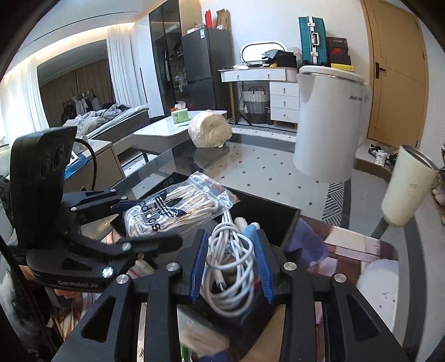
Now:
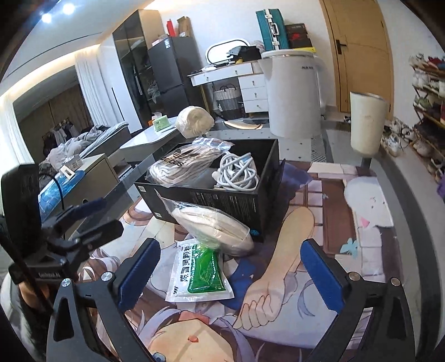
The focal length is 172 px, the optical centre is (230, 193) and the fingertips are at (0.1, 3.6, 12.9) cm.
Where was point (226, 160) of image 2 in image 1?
[220, 234]
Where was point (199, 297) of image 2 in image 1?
out of view
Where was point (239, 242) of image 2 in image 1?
[213, 351]
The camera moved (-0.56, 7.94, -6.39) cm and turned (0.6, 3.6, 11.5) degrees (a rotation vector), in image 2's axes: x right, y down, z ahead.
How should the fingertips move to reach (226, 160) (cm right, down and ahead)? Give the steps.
Match in image 1: (220, 234)
Lens distortion: small
Without the rotation = (220, 234) rotated by (-0.6, -3.6, -11.5) degrees = (218, 238)
Shift in y = 238 - 160 = 78 px
Pixels from centre = 238 - 193 = 45 px
Depth = (focal length * move down - pixels from centre * move ahead) / shift = (172 * 7.94 - 45 * (-6.39)) / 78 = (1365.68 - (-287.55)) / 78 = 1653.23 / 78 = 21.2 cm
Right of the camera = (x - centre x) * depth / focal length = (226 - 230) * 21.2 / 172 = -0.5 cm
Down from the camera = (y - centre y) * depth / focal length = (160 - 193) * 21.2 / 172 = -4.1 cm
From the fingertips = (right, down, depth) - fingertips = (-0.5, -4.1, 21.2) - (0.1, 3.6, 12.9) = (-0.6, -7.7, 8.3) cm
Between the fingers? no
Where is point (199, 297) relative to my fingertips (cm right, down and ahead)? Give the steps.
Match in image 1: out of view, so can't triangulate
Depth: about 14.4 cm
Right of the camera: about -3.1 cm
Down from the camera: about 10.3 cm
From the fingertips = (right, down, depth) - fingertips = (-3.1, 10.3, 14.4) - (0.1, 3.6, 12.9) = (-3.2, 6.7, 1.5) cm
Between the fingers? no
